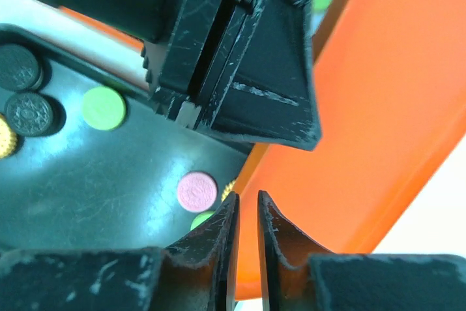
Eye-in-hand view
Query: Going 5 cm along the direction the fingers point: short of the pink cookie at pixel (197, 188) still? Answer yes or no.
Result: yes
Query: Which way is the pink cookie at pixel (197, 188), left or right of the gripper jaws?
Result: left
